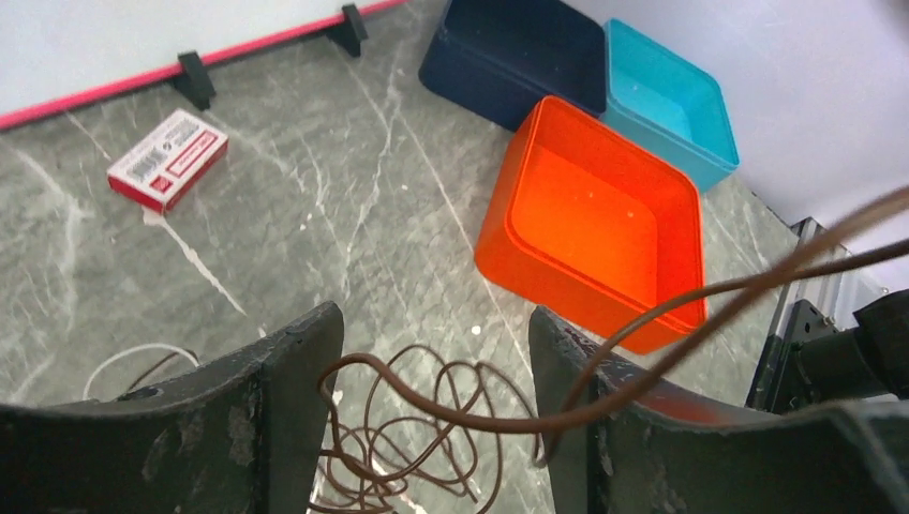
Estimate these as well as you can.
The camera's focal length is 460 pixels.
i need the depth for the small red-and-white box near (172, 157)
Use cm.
29.5 cm
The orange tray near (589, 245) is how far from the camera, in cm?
43.5 cm
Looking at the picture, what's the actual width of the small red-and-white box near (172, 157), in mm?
42 mm
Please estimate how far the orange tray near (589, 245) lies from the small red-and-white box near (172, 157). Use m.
0.343 m
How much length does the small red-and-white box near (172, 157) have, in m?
0.071 m
